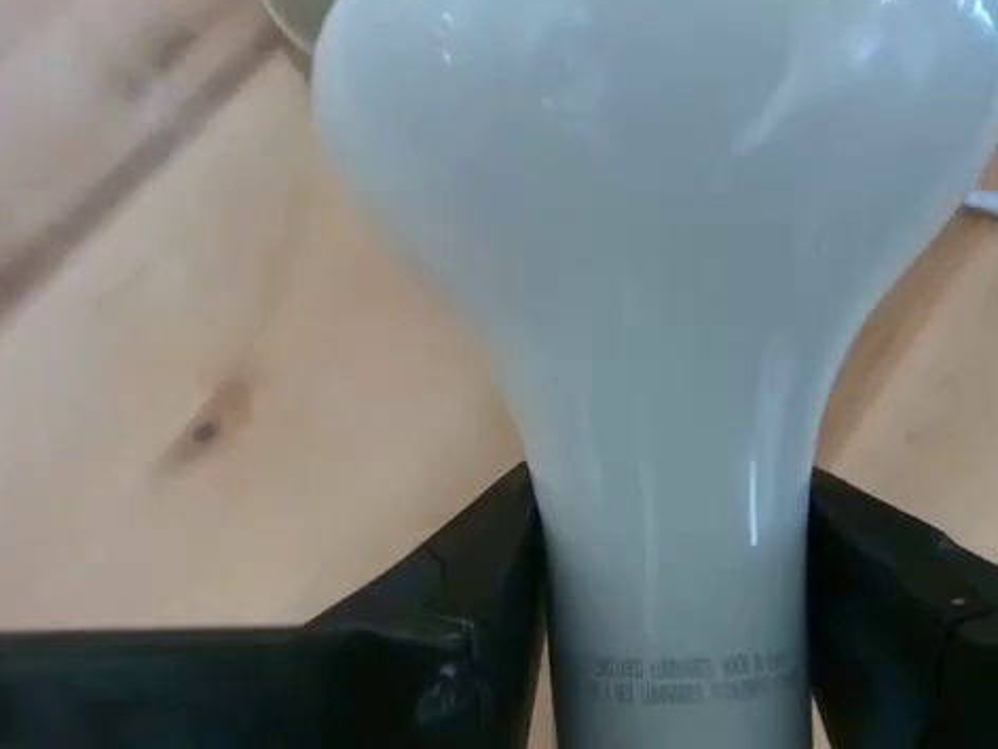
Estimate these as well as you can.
Is the frosted white lightbulb within a radius of 5 inches around the gripper fingertips? Reply YES or NO. YES
